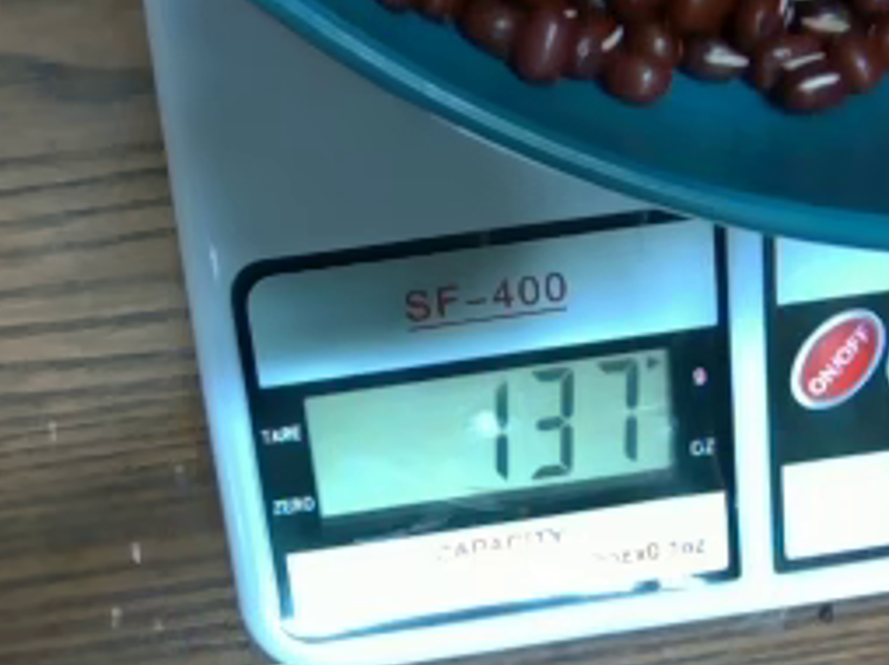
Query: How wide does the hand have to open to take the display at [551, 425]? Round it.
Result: 2 centimetres wide.
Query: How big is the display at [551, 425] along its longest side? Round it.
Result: Approximately 5 centimetres.
